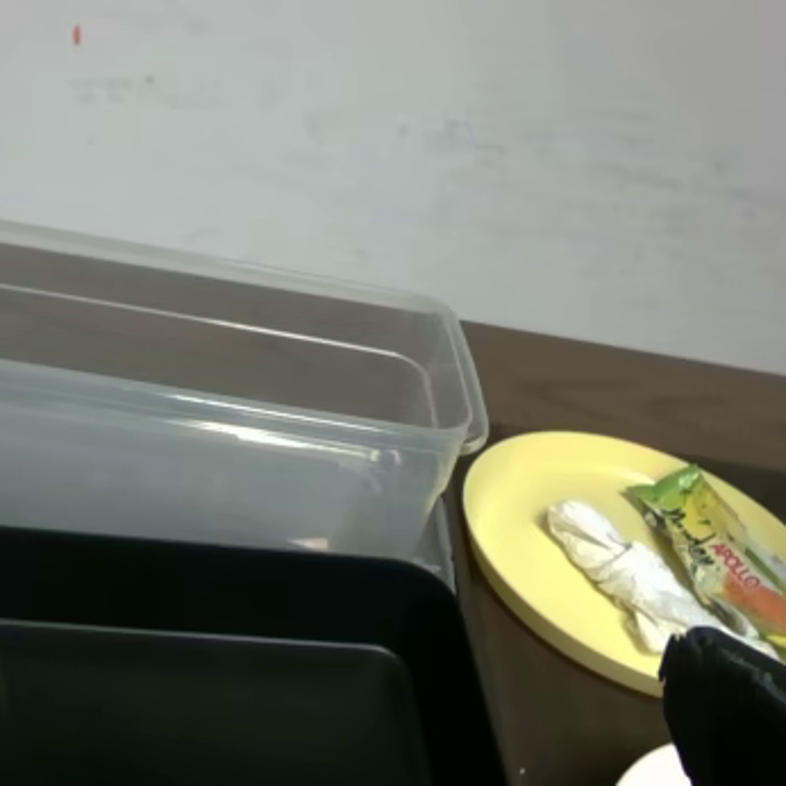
required lateral move for the round yellow plate at column 546, row 466: Right.
the small white scrap at column 623, row 564 left-right relation to gripper: Right.
the black tray at column 244, row 682 horizontal offset from tool tip: Left: 3 centimetres.
